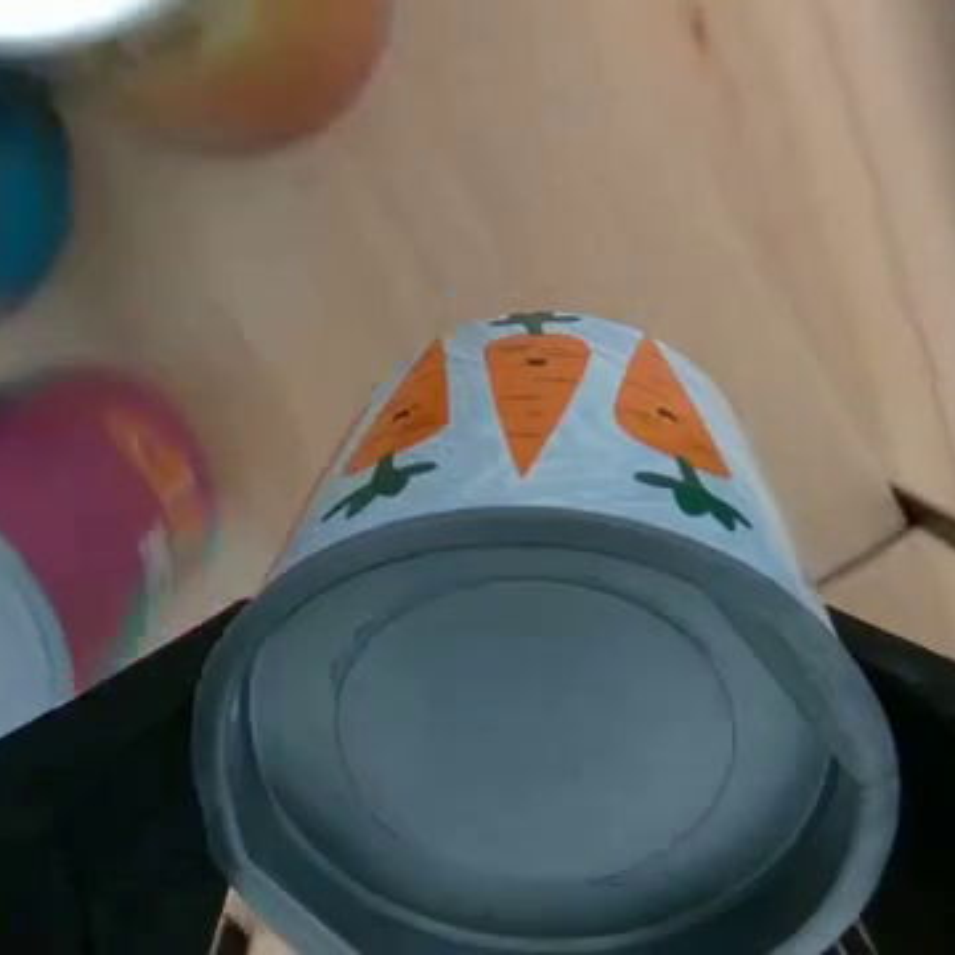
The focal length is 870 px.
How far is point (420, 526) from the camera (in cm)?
6.8
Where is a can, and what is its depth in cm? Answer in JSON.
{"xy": [542, 741], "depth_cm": 8.2}
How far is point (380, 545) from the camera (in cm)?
6.9
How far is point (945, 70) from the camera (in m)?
0.222
